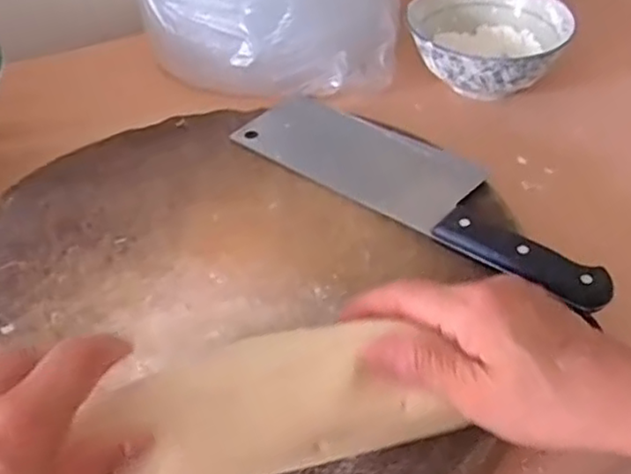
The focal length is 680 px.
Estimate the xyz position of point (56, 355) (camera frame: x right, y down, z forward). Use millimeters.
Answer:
(-86, 40, 243)

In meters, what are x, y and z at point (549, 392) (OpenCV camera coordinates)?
(0.089, 0.059, 0.251)

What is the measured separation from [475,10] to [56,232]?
0.437 meters

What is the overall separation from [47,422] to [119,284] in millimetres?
201

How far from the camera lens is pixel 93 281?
0.427 metres

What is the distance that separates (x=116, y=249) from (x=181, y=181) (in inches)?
2.75

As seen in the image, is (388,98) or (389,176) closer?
(389,176)

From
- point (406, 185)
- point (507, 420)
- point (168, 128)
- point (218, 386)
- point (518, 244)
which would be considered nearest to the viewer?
point (507, 420)

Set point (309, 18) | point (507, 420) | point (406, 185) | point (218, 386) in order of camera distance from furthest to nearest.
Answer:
point (309, 18)
point (406, 185)
point (218, 386)
point (507, 420)

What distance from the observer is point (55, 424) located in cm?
23.0

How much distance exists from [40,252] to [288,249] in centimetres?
15.1

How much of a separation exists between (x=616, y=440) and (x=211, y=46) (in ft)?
1.589

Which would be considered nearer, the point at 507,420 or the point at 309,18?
the point at 507,420

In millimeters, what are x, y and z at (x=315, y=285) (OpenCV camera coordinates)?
(1, 29, 411)

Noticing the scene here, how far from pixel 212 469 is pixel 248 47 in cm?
39.7

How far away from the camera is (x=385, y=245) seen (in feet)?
1.418

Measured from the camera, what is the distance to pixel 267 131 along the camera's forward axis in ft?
1.723

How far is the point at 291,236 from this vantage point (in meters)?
0.450

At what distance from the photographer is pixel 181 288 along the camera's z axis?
1.365 feet

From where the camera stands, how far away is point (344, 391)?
28.8 centimetres

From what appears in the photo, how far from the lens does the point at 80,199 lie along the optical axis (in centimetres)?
48.3

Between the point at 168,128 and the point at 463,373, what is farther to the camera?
the point at 168,128

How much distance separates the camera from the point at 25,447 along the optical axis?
217 millimetres
